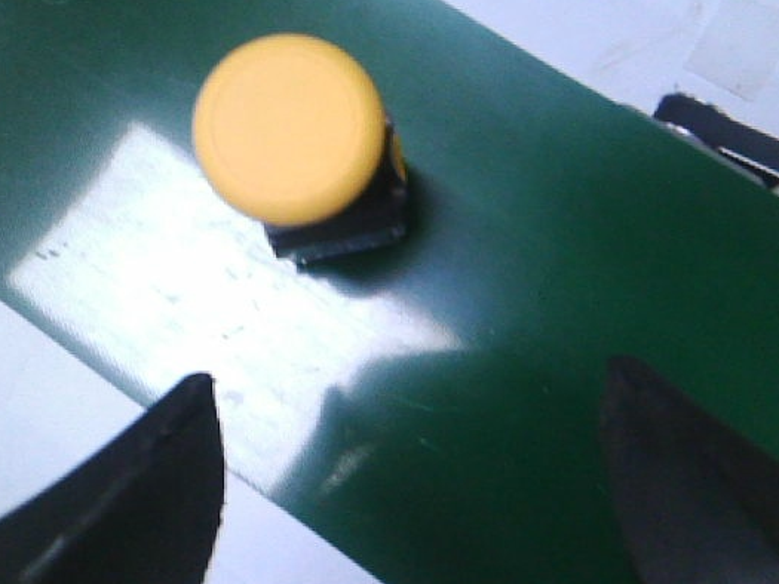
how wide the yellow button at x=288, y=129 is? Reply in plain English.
The real-world width of the yellow button at x=288, y=129 is close to 3.8 centimeters.
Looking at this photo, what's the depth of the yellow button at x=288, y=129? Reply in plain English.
The yellow button at x=288, y=129 has a depth from the camera of 14.1 centimeters.
